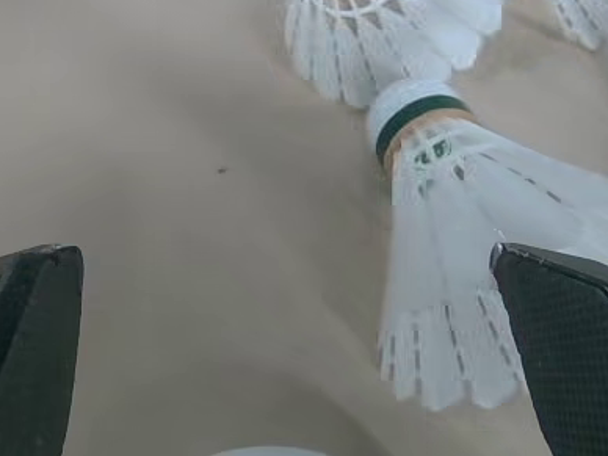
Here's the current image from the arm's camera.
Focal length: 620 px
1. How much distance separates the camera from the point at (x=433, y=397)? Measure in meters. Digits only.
0.127
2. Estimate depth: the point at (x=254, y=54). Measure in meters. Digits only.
0.174
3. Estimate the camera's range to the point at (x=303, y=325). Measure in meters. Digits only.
0.132
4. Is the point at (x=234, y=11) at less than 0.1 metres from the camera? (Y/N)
N
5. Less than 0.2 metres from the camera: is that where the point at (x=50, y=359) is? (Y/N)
Y
